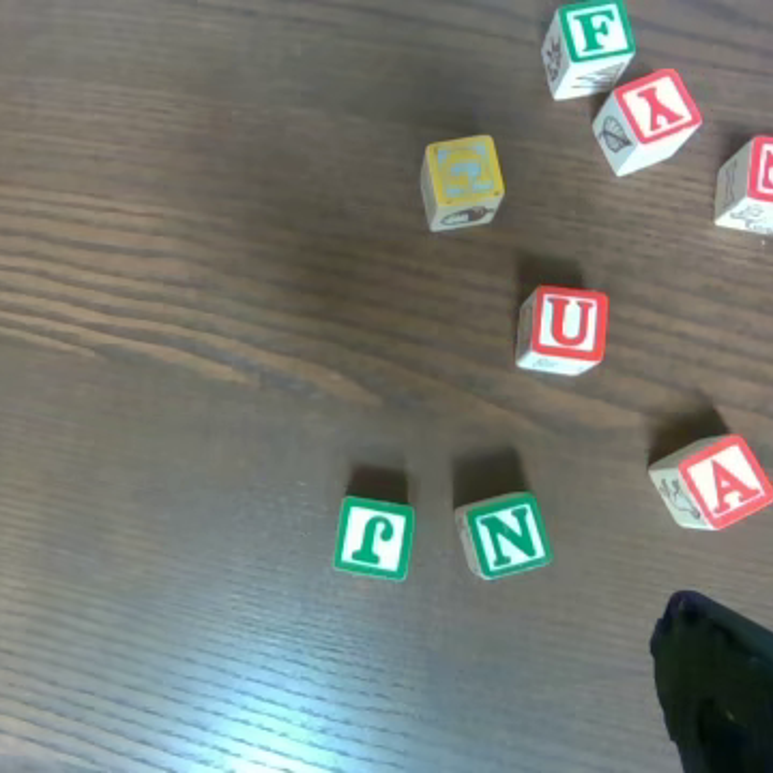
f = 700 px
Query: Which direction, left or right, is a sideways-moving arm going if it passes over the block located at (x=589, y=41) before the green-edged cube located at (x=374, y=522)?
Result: left
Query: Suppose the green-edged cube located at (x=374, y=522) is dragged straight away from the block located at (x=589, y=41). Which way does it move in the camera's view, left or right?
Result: left
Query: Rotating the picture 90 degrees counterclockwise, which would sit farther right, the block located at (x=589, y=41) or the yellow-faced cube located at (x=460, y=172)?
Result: the yellow-faced cube
